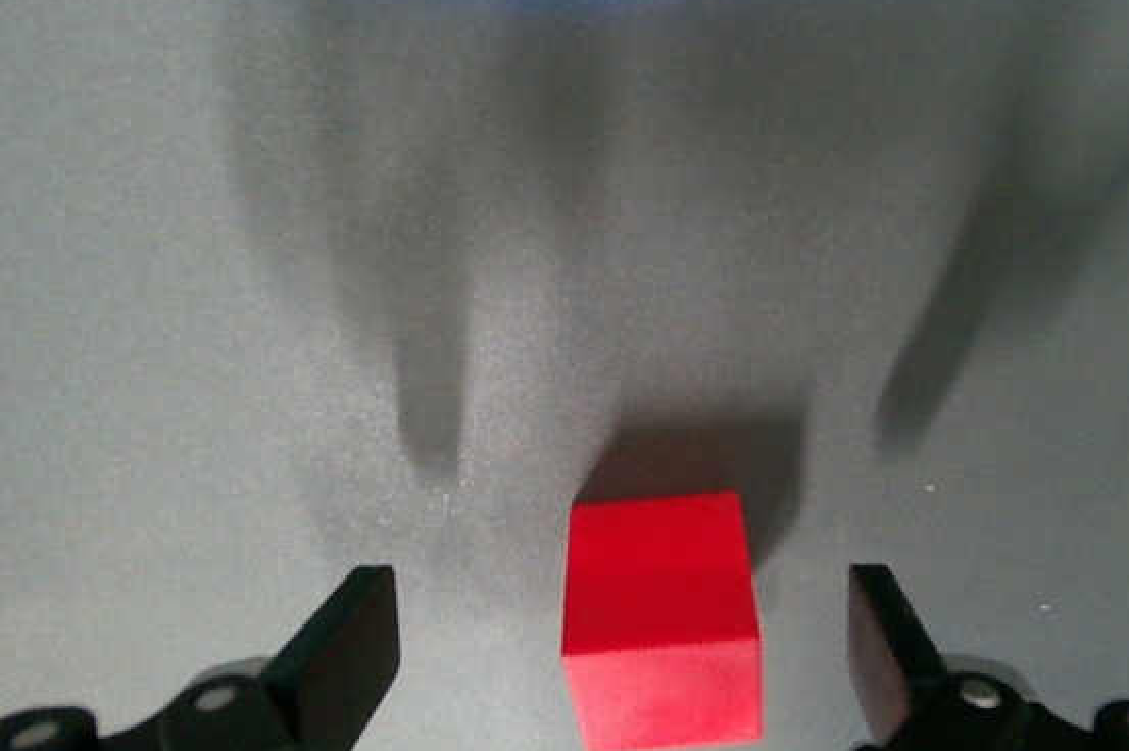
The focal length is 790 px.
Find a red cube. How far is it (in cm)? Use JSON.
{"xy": [660, 611], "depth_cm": 14.3}
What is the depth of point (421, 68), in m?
0.12
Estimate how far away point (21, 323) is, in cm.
13.8
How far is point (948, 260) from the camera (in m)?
0.14
